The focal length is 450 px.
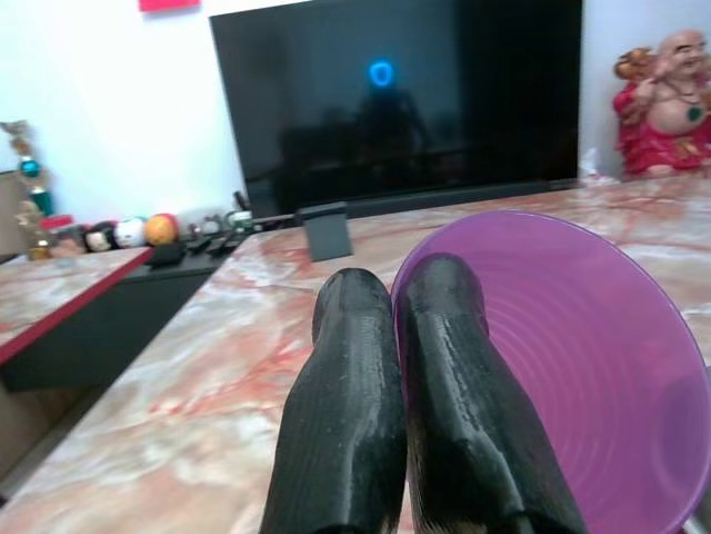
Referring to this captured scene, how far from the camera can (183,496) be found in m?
0.284

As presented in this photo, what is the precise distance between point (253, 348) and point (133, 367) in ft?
0.405

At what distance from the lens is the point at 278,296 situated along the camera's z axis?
0.581 m

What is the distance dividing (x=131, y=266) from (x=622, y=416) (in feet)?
2.997

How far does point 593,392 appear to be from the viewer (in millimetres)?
123

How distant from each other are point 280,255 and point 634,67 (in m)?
1.232

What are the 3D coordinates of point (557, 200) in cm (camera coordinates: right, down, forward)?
(36.3, -12.7, 80.9)

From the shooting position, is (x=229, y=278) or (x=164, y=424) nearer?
(x=164, y=424)

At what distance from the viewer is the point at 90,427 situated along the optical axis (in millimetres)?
372

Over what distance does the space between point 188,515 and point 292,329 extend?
233 mm

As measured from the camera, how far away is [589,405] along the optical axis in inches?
4.83

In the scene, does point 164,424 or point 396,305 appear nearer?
point 396,305

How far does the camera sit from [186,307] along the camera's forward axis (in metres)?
0.593

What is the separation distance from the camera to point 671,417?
0.102m

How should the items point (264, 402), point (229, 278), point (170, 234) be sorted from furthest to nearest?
point (170, 234) > point (229, 278) > point (264, 402)

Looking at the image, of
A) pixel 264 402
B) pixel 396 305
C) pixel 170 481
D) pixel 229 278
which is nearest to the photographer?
pixel 396 305

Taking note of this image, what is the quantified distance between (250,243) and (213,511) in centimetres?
63.2

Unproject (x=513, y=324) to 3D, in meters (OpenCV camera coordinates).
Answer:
(0.047, 0.016, 0.135)

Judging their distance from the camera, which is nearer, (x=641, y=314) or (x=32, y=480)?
(x=641, y=314)

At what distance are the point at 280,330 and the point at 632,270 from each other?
1.331ft

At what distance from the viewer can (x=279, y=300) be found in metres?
0.568

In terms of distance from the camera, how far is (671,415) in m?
0.102

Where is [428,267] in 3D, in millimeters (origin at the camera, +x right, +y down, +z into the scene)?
(16, -1, 99)
